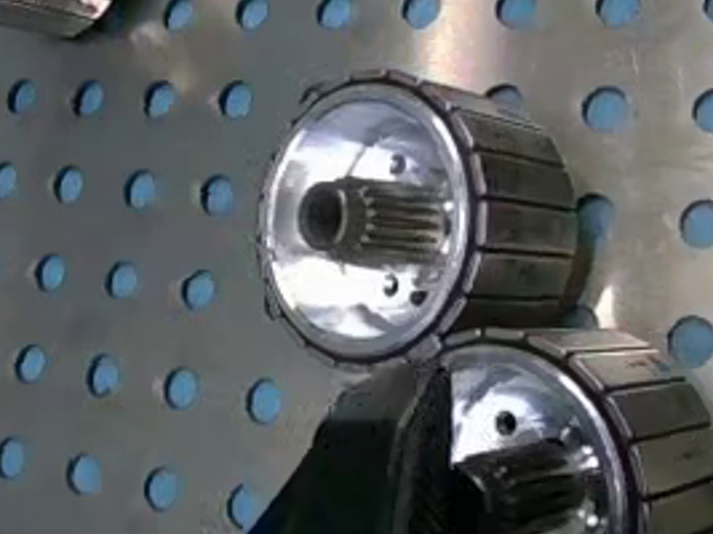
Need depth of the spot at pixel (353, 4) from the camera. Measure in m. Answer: About 0.168 m.
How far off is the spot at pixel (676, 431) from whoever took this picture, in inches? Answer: About 4.7 in.
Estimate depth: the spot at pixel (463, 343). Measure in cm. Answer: About 13.1 cm.
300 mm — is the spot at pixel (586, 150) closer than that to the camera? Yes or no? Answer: Yes.
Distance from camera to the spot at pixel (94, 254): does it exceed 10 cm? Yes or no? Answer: Yes.
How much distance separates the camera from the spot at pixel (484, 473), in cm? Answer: About 12.1 cm.
